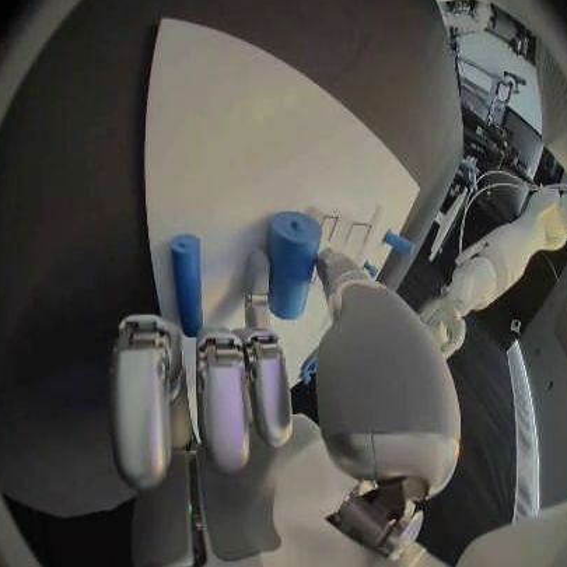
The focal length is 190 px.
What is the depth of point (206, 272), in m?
0.108
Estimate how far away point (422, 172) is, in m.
0.257
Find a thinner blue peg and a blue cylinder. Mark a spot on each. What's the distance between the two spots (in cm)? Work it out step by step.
Thinner blue peg: at (185, 286), depth ≈ 8.5 cm
Blue cylinder: at (293, 263), depth ≈ 12.0 cm
Offset across the image ≈ 5.6 cm
Depth offset = 12.0 - 8.5 = 3.5 cm
Straight-line distance = √(offset across the image² + depth offset²) = √(5.6² + 3.5²) = 6.6 cm
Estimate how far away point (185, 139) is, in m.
0.061
